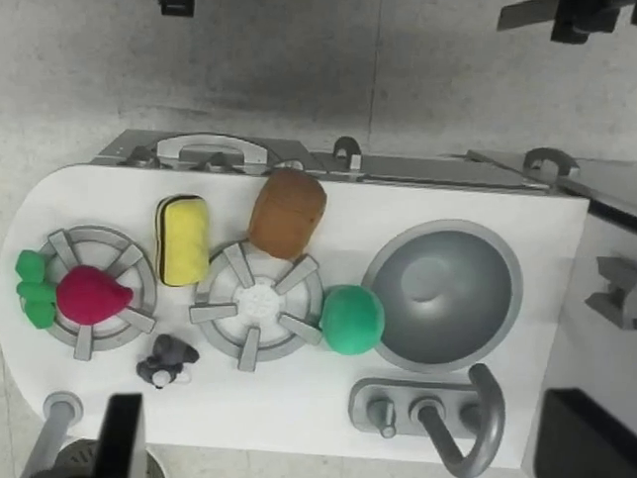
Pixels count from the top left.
Now determine: the sink @ x=448, y=297 or the faucet @ x=486, y=424, which is farther from the camera?
sink
Jaw opening for the orange-brown ball @ x=289, y=214 (cm)? Number only.
6
what is distance of the green ball @ x=352, y=319 to the camera
Give it in cm. Number only.
68
what depth is the small grey toy @ x=168, y=360 at
Give it in cm. Number only.
74
